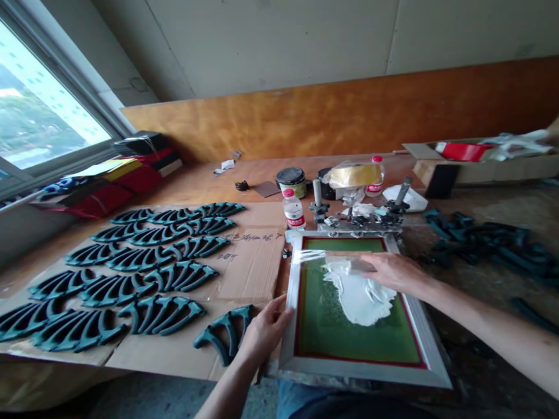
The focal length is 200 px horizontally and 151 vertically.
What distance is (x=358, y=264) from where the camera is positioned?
1.210 ft

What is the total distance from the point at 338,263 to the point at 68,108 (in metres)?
2.020

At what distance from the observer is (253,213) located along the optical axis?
0.859m

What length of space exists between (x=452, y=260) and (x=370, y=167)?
17.63 inches

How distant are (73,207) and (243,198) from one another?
0.773 meters

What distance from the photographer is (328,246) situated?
1.804ft

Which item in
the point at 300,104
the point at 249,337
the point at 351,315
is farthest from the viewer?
the point at 300,104

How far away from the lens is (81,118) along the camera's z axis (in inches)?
54.23

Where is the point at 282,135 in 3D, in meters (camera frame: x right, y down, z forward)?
(0.018, -0.597, 1.194)

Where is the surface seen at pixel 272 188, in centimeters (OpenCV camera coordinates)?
(-3.5, -14.4, 102.1)

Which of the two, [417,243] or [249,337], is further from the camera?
[417,243]

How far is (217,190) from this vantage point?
1114 mm

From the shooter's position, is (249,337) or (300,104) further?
(300,104)

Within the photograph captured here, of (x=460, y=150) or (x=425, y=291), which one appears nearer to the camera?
(x=425, y=291)

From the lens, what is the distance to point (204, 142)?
136.8 cm

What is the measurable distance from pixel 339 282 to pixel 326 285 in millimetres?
30

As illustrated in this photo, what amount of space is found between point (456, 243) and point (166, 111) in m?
1.621

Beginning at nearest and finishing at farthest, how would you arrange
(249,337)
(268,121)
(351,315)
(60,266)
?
(249,337) < (351,315) < (60,266) < (268,121)

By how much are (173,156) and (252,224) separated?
112.4cm

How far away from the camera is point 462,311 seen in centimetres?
24.3

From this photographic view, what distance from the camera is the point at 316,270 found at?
0.479 meters

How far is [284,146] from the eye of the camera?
4.149 feet

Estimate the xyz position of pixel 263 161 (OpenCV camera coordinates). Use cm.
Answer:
(-10.8, -44.7, 137.8)
